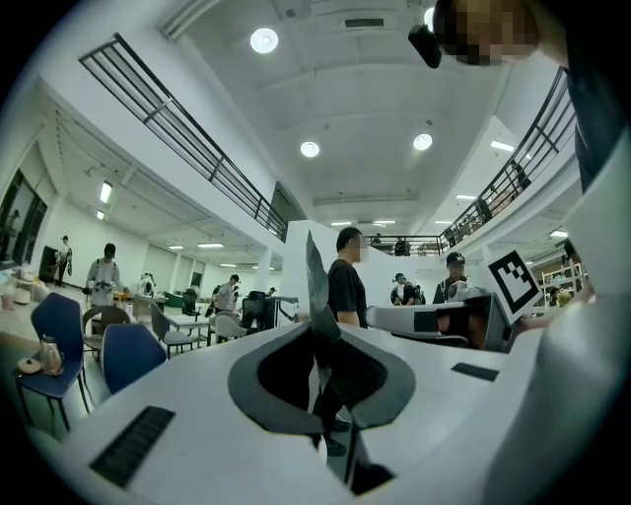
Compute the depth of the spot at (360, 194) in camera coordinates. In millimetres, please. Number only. 7178
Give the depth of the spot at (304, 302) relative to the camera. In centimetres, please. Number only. 439.7
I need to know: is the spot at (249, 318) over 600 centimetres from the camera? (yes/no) no
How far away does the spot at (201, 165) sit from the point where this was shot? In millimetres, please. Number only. 2193
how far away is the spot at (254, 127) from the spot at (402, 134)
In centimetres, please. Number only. 470.3
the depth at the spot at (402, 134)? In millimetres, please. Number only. 3864
